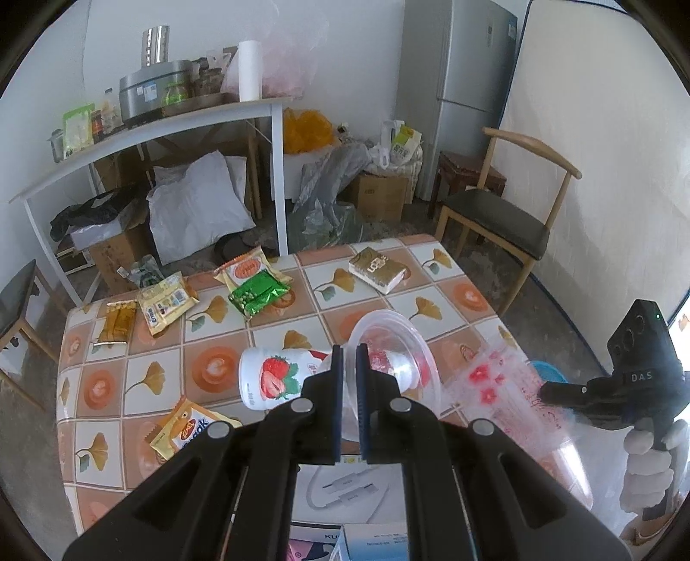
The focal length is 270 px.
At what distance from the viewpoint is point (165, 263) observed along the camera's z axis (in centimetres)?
111.9

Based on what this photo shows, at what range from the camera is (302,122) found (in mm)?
1407

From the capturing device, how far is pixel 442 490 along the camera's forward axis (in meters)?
0.044

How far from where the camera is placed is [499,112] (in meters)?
1.215

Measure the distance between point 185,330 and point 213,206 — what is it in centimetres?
108.8

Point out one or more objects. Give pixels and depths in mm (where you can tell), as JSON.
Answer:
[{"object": "gold pack", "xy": [380, 270], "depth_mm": 405}, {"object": "clear plastic cup", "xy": [397, 345]}, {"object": "white shelf table", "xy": [173, 125], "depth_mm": 516}, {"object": "orange wrapper", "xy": [190, 432]}, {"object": "strawberry milk bottle", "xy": [276, 380], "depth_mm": 225}, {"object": "wooden chair", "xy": [500, 216], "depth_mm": 824}]

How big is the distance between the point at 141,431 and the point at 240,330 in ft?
0.645

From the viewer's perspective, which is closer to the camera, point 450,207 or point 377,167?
point 450,207

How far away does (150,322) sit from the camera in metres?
0.308

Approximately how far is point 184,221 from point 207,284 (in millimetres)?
989

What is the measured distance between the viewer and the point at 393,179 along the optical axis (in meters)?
1.349

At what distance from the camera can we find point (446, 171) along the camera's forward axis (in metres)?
1.231

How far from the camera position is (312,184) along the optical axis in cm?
128.3

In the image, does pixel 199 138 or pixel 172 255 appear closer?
pixel 172 255

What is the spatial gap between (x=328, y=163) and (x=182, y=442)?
133.4 cm

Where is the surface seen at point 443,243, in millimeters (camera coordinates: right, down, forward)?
(534, -253, 1356)

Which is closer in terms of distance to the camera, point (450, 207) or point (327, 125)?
point (450, 207)

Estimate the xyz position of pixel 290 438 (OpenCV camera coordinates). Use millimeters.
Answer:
(-14, 40, 62)
